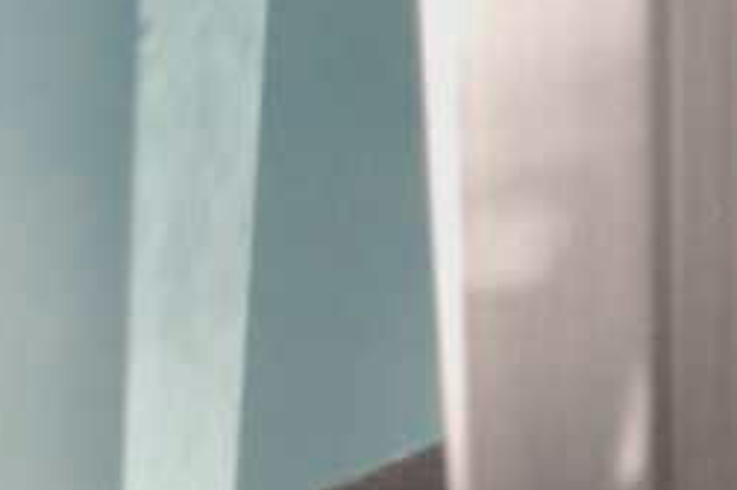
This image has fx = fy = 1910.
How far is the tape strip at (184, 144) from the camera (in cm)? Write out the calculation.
Actual size ≈ 1.2 cm
Edges: (133, 142), (259, 147)
Size in the image = √((259 − 133)² + (147 − 142)²) = 126 px
Distance from the camera = focal length × actual size / size in the image = 1910 × 1.2 / 126 = 18.2 cm
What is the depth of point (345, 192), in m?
0.19
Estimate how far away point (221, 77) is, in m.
0.18
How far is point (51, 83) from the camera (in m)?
0.18
